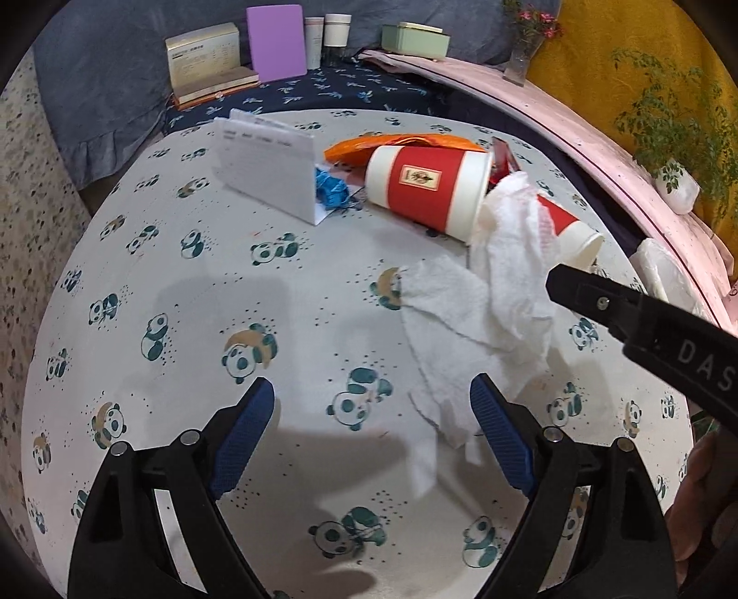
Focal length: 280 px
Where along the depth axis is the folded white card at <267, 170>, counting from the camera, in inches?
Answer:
Approximately 7 inches
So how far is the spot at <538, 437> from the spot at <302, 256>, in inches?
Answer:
Approximately 7 inches
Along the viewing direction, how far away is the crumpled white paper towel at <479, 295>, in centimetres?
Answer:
Approximately 18 centimetres
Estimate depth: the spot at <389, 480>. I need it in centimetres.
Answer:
Approximately 12 centimetres
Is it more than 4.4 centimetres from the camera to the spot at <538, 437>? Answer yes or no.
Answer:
Yes
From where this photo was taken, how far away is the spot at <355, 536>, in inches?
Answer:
Approximately 4 inches
